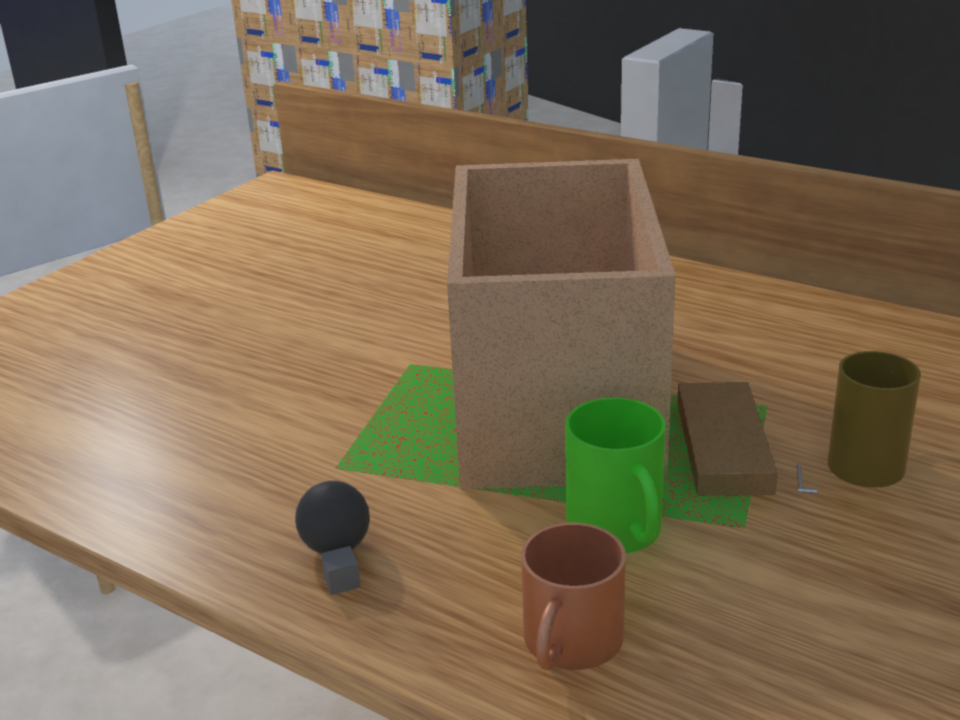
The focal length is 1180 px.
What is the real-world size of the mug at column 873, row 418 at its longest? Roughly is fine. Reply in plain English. The maximum extent of the mug at column 873, row 418 is roughly 13 cm.
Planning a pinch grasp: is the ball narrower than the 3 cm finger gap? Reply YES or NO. NO
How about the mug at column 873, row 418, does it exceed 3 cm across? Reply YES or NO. YES
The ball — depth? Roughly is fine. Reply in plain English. Seen from the camera, the ball lies at a depth of 103 cm.
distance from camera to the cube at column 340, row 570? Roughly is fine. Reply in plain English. The range from the camera to the cube at column 340, row 570 is 101 cm.
